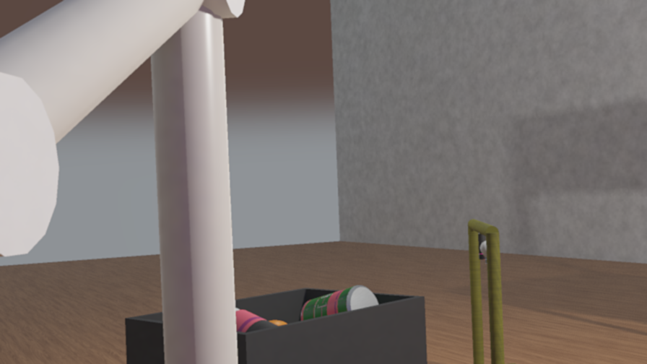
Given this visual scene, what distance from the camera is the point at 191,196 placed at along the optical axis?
2.429 feet

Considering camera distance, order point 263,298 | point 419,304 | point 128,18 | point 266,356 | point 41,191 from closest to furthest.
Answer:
point 41,191 → point 128,18 → point 266,356 → point 419,304 → point 263,298

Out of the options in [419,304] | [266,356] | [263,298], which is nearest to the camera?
[266,356]

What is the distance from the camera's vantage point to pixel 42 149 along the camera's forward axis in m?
0.422

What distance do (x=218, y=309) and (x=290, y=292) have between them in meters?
0.642

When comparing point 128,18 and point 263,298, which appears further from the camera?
point 263,298

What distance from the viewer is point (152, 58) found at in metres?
0.761

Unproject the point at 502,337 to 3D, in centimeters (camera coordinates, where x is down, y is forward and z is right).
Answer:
(26.5, 135.1, 30.4)

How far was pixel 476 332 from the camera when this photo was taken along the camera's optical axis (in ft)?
5.471

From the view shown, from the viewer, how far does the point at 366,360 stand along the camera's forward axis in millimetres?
1143

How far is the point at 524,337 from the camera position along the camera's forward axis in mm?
2023

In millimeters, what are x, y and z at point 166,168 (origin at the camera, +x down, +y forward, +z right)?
(-13, 747, -148)

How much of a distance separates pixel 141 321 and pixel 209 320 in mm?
411

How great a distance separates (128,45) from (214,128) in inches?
7.76

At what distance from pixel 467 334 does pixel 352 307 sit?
0.989 metres

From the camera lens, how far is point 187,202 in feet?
2.428

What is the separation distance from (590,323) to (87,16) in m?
1.952

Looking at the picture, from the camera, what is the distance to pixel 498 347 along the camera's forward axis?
1.348m

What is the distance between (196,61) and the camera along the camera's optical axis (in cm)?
74.1

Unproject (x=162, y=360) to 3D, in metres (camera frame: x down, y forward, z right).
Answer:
(0.246, 1.090, -0.222)

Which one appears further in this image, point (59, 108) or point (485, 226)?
point (485, 226)

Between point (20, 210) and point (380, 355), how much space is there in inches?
33.11

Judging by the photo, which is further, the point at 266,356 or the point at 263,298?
the point at 263,298
